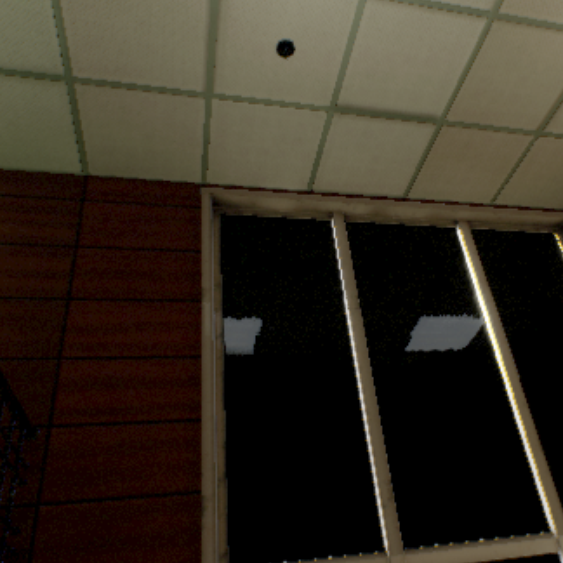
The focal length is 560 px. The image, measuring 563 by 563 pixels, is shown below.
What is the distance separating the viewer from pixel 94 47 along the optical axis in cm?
413

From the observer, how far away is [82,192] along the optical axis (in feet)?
16.5

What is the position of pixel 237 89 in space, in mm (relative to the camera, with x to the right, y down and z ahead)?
(-324, -1503, 4468)

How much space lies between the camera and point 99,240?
4.78 m

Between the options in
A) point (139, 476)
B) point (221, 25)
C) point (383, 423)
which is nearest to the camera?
point (139, 476)

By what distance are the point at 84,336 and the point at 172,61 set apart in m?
2.12

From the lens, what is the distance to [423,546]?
388cm

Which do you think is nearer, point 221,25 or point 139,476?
point 139,476

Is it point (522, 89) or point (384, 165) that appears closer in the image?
point (522, 89)

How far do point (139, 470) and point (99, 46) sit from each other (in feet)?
9.66

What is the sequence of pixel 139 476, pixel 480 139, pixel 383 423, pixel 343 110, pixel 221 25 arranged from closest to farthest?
pixel 139 476 < pixel 221 25 < pixel 383 423 < pixel 343 110 < pixel 480 139

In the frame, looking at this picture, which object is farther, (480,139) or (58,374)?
(480,139)

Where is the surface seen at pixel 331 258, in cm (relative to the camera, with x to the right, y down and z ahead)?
(49, -22, 529)

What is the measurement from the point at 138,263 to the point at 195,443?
1600 millimetres

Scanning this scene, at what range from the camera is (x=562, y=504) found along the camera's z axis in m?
4.21

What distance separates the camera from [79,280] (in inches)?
179

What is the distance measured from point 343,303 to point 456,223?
1727 millimetres

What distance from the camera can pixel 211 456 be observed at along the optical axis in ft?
12.7

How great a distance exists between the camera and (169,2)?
12.7 feet

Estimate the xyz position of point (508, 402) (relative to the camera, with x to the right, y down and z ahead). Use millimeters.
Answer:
(2004, 1065, 4675)

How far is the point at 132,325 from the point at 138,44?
6.69 feet

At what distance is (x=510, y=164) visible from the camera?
5.32 meters

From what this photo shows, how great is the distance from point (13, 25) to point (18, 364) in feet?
7.51
